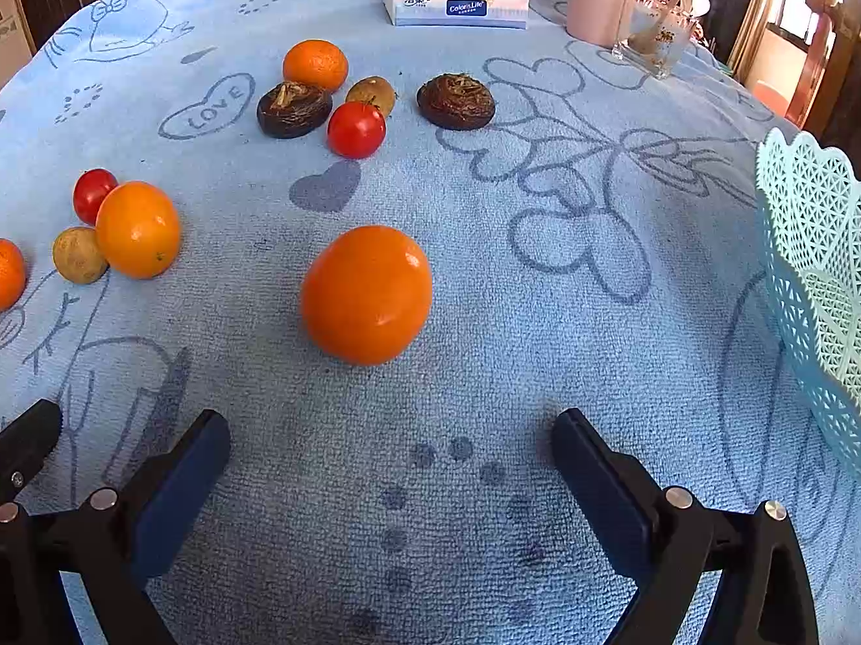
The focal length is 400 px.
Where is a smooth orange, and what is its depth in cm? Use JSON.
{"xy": [366, 292], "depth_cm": 10.5}
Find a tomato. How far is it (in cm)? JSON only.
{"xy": [356, 131], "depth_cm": 16.7}
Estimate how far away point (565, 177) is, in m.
0.167
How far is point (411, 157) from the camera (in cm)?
17.9
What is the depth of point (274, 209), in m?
0.163
